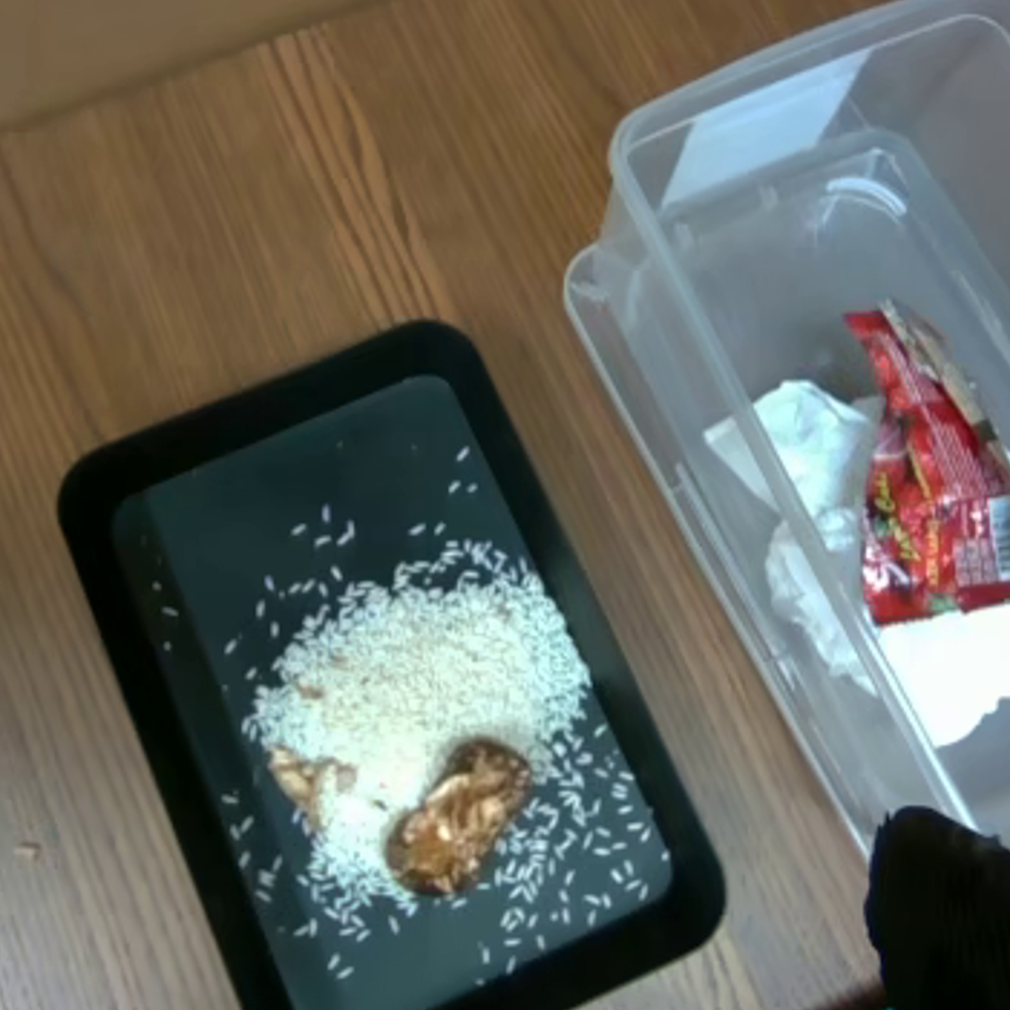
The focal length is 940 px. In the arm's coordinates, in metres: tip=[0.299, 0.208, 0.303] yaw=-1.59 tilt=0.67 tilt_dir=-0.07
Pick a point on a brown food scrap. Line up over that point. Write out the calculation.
Brown food scrap: pixel (441, 841)
Spot straight below the gripper: (392, 751)
Error right in the picture ≈ 0.021 m
Error up in the picture ≈ -0.036 m
Picture right, in the arm's axes = (cos(yaw), sin(yaw)) = (cos(-1.59), sin(-1.59)) = (-0.019, -1.000)
Picture up, in the arm's axes = (-sin(yaw), cos(yaw)) = (1.000, -0.019)
Move = error right × picture right + error up × picture up = 0.021 × (-0.019, -1.000) + (-0.036) × (1.000, -0.019) = (-0.036, -0.020) m
New position = tip + move = (0.299, 0.208) + (-0.036, -0.020) = (0.263, 0.188) m
Length of the move = √((-0.036)² + (-0.020)²) = 0.041 m
Lined up before the move (within 0.02 m)? 0.041 ≥ 0.02, so no
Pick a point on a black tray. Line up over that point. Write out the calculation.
Black tray: pixel (358, 435)
Spot straight below the gripper: (392, 751)
Error right in the picture ≈ -0.019 m
Error up in the picture ≈ 0.139 m
Picture right, in the arm's axes = (cos(yaw), sin(yaw)) = (cos(-1.59), sin(-1.59)) = (-0.019, -1.000)
Picture up, in the arm's axes = (-sin(yaw), cos(yaw)) = (1.000, -0.019)
Move = error right × picture right + error up × picture up = -0.019 × (-0.019, -1.000) + 0.139 × (1.000, -0.019) = (0.139, 0.016) m
New position = tip + move = (0.299, 0.208) + (0.139, 0.016) = (0.438, 0.224) m
Length of the move = √(0.139² + 0.016²) = 0.140 m
Lined up before the move (within 0.02 m)? 0.140 ≥ 0.02, so no
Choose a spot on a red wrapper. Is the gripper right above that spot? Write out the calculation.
Red wrapper: pixel (953, 545)
Spot straight below the gripper: (392, 751)
Error right in the picture ≈ 0.214 m
Error up in the picture ≈ 0.081 m
Picture right, in the arm's axes = (cos(yaw), sin(yaw)) = (cos(-1.59), sin(-1.59)) = (-0.019, -1.000)
Picture up, in the arm's axes = (-sin(yaw), cos(yaw)) = (1.000, -0.019)
Move = error right × picture right + error up × picture up = 0.214 × (-0.019, -1.000) + 0.081 × (1.000, -0.019) = (0.077, -0.216) m
New position = tip + move = (0.299, 0.208) + (0.077, -0.216) = (0.376, -0.008) m
Length of the move = √(0.077² + (-0.216)²) = 0.229 m
Lined up (within 0.02 m)? 0.229 ≥ 0.02, so no
